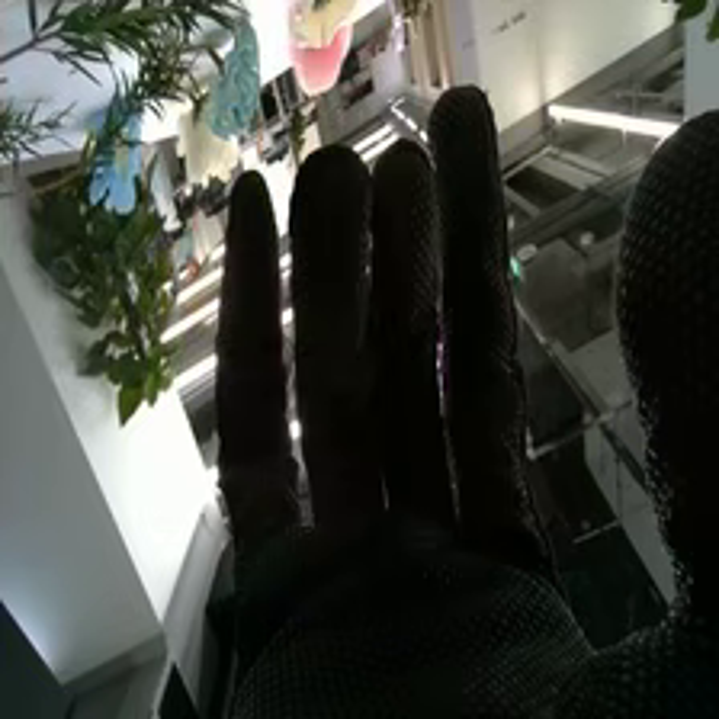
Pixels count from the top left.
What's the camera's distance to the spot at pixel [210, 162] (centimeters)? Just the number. 29.7
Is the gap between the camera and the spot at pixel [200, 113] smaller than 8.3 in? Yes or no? no
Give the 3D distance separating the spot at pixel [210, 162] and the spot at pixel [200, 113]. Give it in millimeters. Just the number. 23
